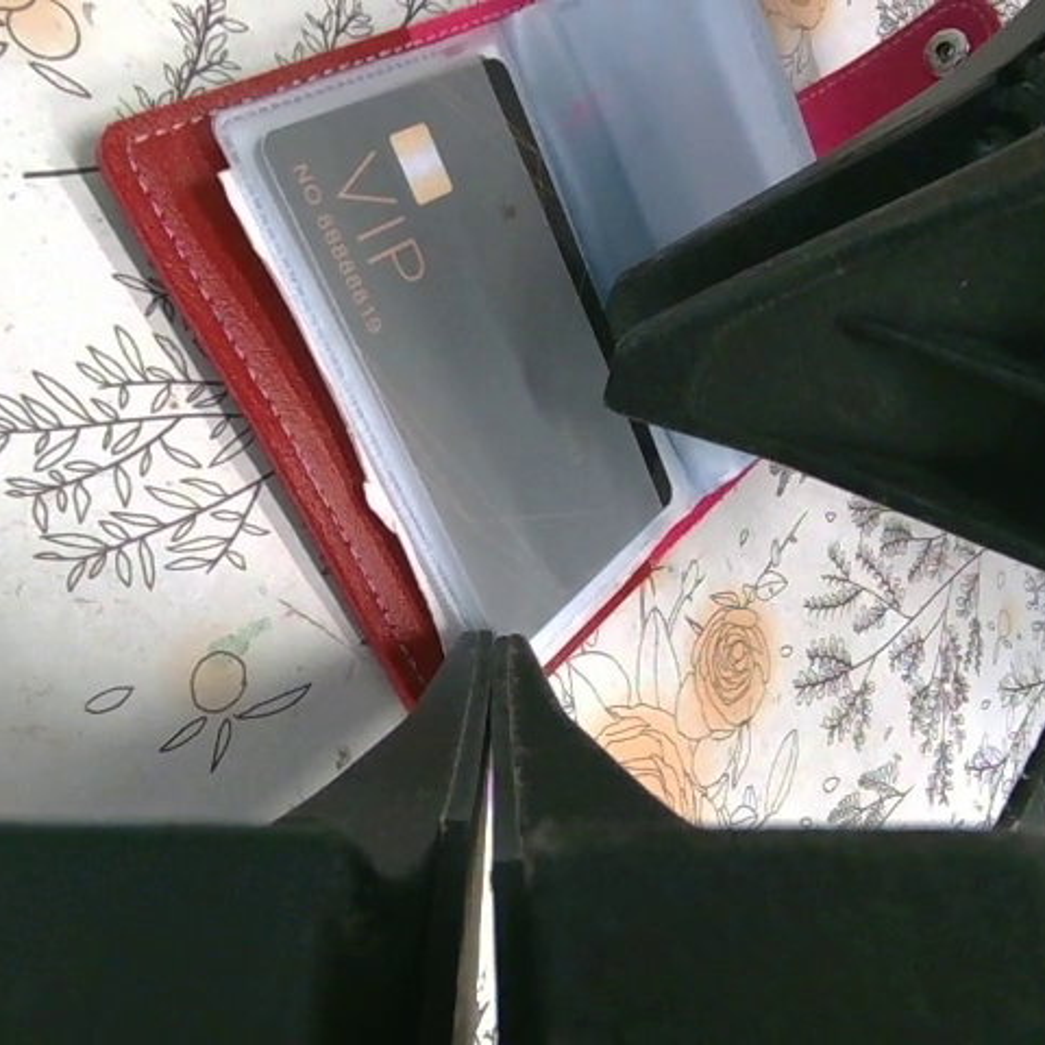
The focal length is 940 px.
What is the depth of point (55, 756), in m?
0.114
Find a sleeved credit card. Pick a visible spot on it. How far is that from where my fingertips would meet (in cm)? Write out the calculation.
Where the fingertips would meet: pixel (493, 650), depth: about 14.9 cm
Sleeved credit card: pixel (410, 175), depth: about 14.2 cm
Forward = object depth - fingertip depth = 14.2 - 14.9 = -0.7 cm
Right of the fingertips: about -1.3 cm
Down from the fingertips: about -7.3 cm
Straight-line distance = sqrt(forward^2 + right^2 + down^2) = sqrt((-0.7)^2 + (-1.3)^2 + (-7.3)^2) = 7.4 cm
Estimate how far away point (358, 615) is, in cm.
13.9
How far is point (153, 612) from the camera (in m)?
0.123
